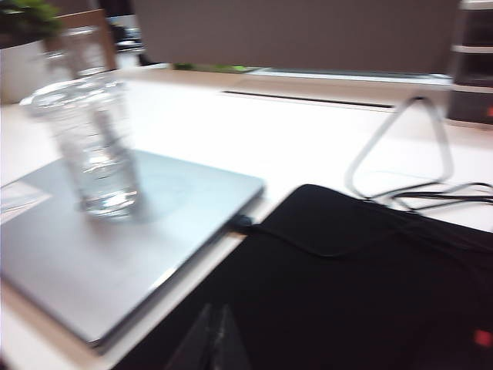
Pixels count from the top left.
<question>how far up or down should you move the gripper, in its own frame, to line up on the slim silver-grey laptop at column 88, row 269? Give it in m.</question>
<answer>down 0.139</answer>
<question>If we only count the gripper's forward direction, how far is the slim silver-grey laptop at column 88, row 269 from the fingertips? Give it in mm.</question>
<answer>154</answer>
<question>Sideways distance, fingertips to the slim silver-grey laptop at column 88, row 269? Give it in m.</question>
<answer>left 0.134</answer>
